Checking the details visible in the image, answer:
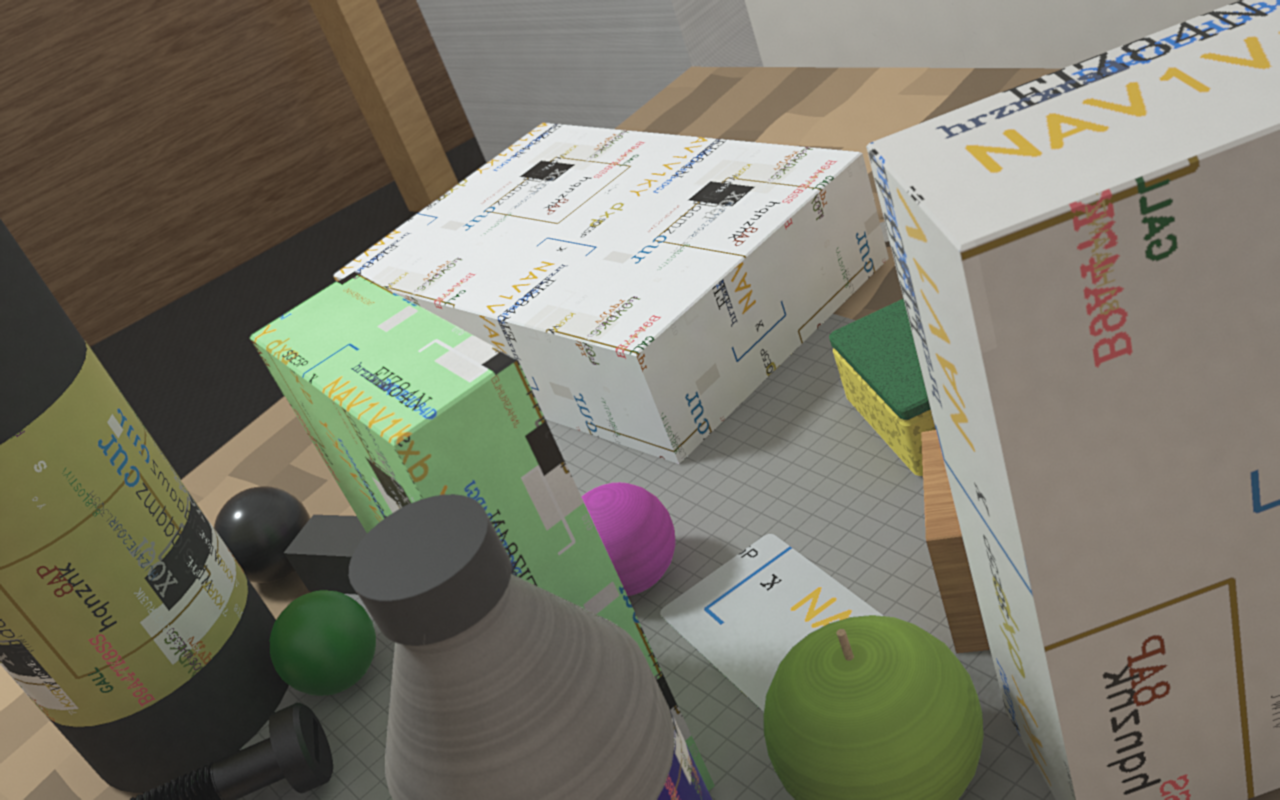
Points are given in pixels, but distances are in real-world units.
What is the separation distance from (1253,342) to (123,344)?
282.9cm

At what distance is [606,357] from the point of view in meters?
0.532

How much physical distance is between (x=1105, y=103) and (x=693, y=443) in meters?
0.303

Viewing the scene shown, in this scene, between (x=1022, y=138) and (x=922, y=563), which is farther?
(x=922, y=563)

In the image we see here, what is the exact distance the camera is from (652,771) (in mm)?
278

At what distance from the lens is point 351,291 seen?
1.232ft

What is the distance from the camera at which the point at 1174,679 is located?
1.042ft

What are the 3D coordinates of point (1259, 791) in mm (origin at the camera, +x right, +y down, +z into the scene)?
(167, 105, 348)

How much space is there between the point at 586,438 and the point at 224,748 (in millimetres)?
200

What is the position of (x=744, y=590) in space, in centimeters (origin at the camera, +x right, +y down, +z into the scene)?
(3.8, 7.0, 47.4)

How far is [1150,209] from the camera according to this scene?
24.5 cm

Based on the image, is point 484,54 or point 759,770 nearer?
point 759,770

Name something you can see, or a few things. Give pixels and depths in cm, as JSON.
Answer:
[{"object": "ball", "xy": [632, 532], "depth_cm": 46.7}]

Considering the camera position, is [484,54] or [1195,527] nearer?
[1195,527]

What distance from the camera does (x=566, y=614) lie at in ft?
0.910

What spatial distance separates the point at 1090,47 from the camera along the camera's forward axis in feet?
2.650

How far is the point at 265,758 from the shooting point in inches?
17.90

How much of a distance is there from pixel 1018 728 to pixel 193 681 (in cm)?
29.1
